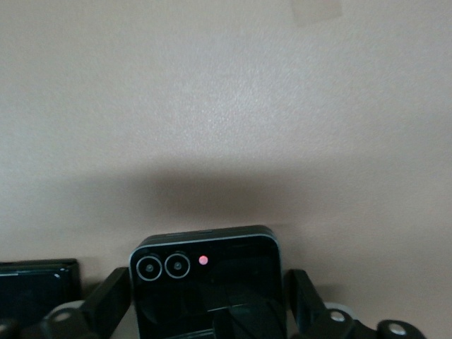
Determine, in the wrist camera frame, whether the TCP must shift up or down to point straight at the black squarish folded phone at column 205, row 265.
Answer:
Up
